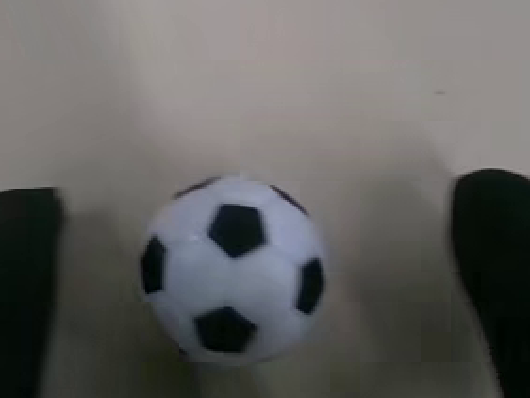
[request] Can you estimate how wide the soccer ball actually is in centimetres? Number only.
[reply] 2
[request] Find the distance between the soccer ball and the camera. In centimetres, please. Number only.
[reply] 8
